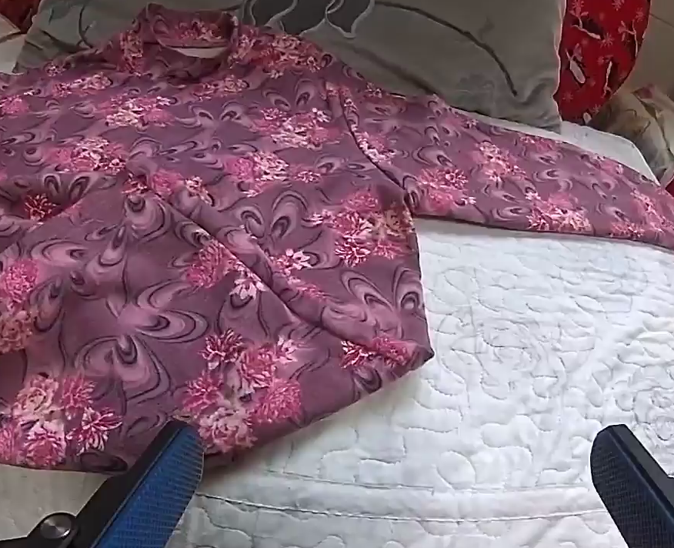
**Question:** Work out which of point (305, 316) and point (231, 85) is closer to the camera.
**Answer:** point (305, 316)

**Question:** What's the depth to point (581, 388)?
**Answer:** 255 millimetres

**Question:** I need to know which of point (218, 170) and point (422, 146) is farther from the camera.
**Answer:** point (422, 146)

